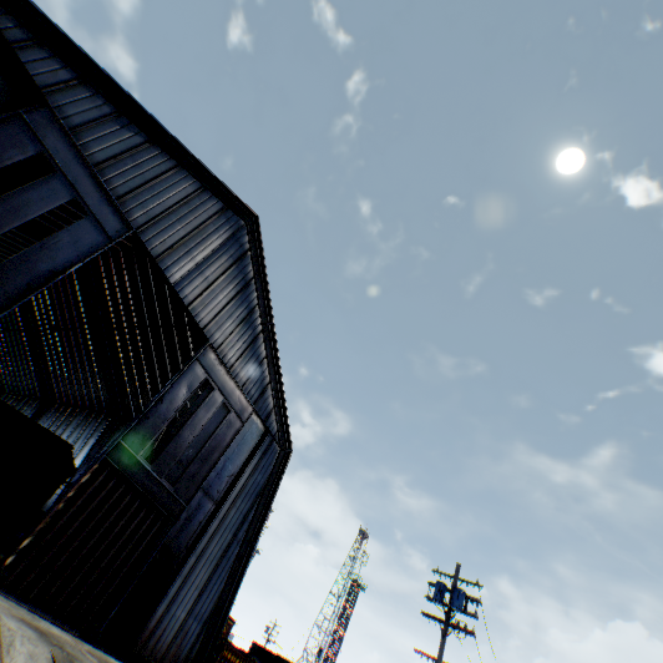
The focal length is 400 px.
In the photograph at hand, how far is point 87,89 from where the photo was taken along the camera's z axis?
45.0 feet

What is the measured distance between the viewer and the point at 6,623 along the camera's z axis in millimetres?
8517

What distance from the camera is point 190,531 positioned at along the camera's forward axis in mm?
17244

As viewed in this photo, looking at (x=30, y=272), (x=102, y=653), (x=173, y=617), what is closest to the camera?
(x=30, y=272)

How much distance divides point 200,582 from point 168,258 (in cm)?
1430

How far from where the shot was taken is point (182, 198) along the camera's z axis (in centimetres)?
1701

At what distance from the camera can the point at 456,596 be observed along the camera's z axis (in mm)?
17987

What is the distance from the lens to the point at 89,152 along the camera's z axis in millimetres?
13739

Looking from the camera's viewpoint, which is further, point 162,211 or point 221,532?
point 221,532

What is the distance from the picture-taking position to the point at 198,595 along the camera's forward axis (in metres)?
17.6

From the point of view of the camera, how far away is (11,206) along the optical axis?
38.4 ft

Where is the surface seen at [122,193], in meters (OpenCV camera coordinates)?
(-8.04, -5.21, 14.76)

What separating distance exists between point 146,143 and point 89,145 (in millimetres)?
2365

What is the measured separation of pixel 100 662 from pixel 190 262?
1391 centimetres

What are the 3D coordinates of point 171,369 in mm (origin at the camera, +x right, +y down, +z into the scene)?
(-11309, 2631, 27220)

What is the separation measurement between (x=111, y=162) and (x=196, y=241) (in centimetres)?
440

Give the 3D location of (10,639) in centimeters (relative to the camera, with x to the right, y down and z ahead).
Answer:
(-678, 644, 820)

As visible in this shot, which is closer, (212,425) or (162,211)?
(162,211)

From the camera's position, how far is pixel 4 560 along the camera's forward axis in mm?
11553

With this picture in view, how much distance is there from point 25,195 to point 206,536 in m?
15.3

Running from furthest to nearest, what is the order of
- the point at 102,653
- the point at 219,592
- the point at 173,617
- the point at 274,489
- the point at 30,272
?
the point at 274,489 → the point at 219,592 → the point at 173,617 → the point at 102,653 → the point at 30,272

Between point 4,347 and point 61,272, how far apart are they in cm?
4096

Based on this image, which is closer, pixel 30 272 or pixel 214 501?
pixel 30 272
